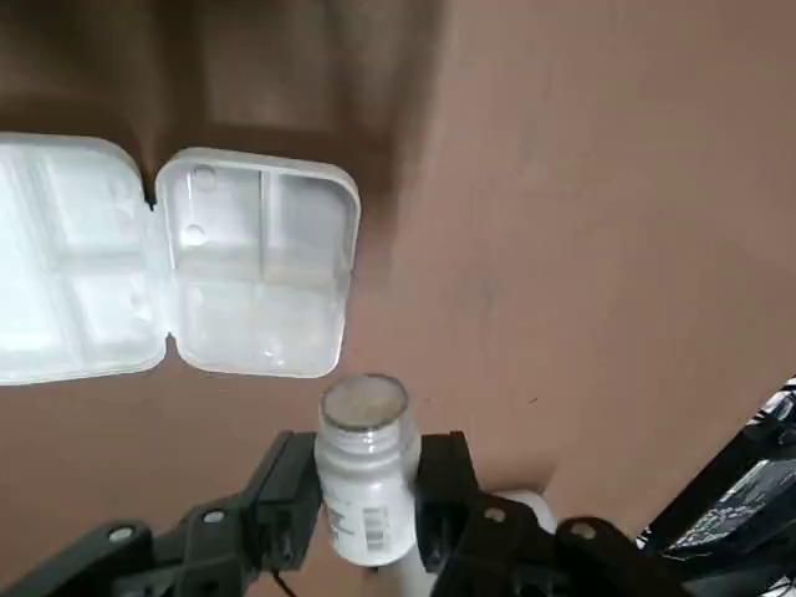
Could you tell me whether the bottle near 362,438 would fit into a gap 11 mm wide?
No.
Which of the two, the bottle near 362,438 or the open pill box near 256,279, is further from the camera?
The open pill box.
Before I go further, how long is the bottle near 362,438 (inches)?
2.1 in.
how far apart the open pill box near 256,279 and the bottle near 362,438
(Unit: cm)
11.5 cm.
